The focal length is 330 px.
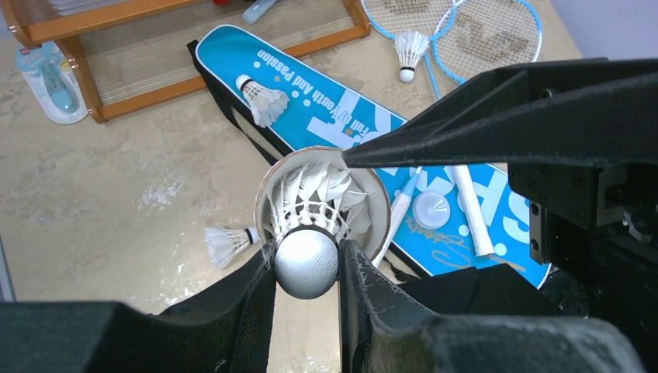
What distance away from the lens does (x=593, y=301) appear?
132 millimetres

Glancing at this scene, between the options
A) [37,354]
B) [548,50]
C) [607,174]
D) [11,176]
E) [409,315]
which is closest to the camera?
[37,354]

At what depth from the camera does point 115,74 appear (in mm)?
559

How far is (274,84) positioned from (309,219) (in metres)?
0.458

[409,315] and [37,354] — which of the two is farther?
[409,315]

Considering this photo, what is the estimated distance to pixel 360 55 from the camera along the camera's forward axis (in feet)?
2.078

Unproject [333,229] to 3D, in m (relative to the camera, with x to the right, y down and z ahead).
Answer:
(0.000, 0.017, 0.147)

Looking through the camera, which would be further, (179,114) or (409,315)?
(179,114)

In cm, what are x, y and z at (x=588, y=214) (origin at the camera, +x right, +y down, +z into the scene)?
(9.6, 0.9, 12.5)

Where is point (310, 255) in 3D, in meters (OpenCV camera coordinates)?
(-0.009, 0.025, 0.127)

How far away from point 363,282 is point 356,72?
0.581 m

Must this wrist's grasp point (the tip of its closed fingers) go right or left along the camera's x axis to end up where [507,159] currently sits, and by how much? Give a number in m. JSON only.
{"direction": "right", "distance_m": 0.063}

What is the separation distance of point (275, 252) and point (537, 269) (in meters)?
0.582

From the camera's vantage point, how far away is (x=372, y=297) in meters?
0.087

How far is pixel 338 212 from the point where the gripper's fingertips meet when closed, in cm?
1.9

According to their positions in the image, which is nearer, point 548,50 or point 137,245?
point 137,245

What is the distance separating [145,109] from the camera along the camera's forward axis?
21.81 inches

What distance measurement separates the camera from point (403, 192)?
21.67 inches

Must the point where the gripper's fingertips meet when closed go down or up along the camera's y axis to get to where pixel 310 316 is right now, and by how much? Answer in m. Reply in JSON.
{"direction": "down", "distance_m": 0.172}

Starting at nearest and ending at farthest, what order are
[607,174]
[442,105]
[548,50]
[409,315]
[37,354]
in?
1. [37,354]
2. [409,315]
3. [607,174]
4. [442,105]
5. [548,50]

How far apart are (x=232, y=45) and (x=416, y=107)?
0.342 m

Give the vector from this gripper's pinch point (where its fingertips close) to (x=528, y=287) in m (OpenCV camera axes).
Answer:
(0.100, 0.021, 0.009)

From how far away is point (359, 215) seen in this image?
0.167 m

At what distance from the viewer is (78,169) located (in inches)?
20.43

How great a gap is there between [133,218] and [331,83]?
38.8 centimetres

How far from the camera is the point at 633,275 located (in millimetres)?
112

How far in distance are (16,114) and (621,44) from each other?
1116 mm
